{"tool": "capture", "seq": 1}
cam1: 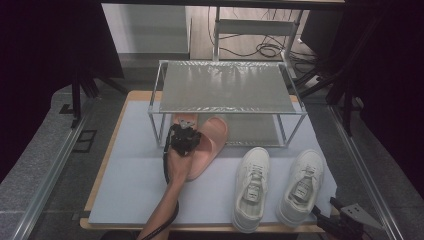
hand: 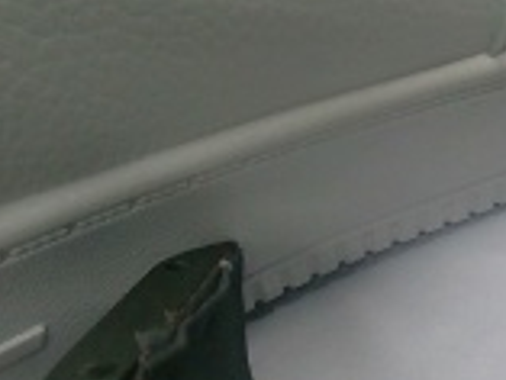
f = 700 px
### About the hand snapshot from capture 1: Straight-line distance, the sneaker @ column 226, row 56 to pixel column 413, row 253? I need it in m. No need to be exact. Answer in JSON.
{"estimate_m": 0.05}

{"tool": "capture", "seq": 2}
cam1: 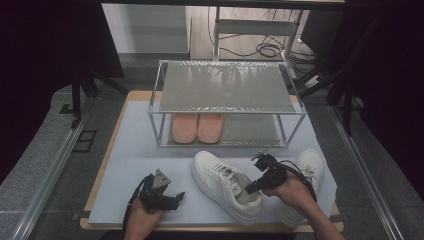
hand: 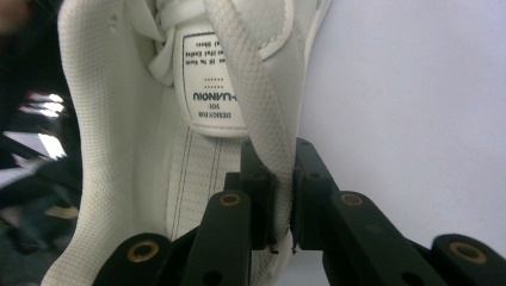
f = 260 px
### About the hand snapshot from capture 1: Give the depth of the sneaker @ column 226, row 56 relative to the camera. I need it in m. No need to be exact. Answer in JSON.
{"estimate_m": 0.09}

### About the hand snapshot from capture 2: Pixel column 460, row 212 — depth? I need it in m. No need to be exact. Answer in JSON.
{"estimate_m": 0.13}

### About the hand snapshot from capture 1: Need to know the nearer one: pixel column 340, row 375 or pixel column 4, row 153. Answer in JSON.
{"estimate": "pixel column 4, row 153"}

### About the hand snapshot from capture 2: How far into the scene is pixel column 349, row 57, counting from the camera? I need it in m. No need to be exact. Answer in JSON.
{"estimate_m": 0.16}

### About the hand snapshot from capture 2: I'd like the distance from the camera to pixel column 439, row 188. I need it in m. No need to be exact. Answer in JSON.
{"estimate_m": 0.13}

